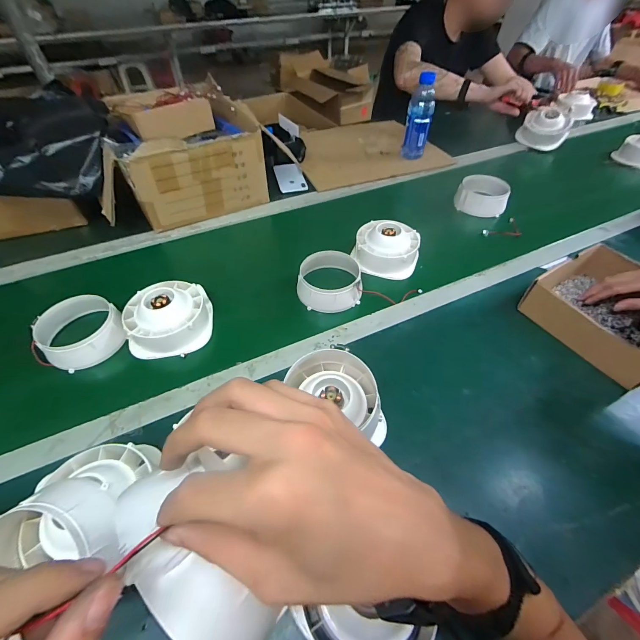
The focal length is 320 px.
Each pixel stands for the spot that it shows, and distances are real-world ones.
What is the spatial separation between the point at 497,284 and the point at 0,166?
922 mm

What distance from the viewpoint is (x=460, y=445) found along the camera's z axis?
0.43 meters

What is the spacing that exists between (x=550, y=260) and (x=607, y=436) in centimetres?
37.1

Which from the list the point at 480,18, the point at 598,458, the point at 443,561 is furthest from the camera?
the point at 480,18

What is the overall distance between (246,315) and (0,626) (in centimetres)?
67.3

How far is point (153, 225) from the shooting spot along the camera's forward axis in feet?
2.36

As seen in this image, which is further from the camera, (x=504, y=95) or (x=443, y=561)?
(x=504, y=95)

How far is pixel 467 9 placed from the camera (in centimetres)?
112.3

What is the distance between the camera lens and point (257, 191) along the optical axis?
31.01 inches

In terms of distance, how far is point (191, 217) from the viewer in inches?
29.35

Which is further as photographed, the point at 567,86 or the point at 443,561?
the point at 567,86

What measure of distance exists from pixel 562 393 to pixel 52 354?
0.80 meters

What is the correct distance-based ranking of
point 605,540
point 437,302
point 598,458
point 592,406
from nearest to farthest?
point 605,540 < point 598,458 < point 592,406 < point 437,302

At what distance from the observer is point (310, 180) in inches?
35.09

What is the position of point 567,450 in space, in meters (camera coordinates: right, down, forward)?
(0.333, 0.176, 0.427)

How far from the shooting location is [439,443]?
1.422 feet

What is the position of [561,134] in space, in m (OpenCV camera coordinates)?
(0.744, -0.572, 0.980)

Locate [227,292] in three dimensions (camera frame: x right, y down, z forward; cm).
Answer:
(-22.2, -6.6, 75.9)

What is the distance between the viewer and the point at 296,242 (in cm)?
80.7

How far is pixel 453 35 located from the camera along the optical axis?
1.21m

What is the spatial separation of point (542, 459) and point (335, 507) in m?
0.42

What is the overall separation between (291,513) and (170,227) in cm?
75.8
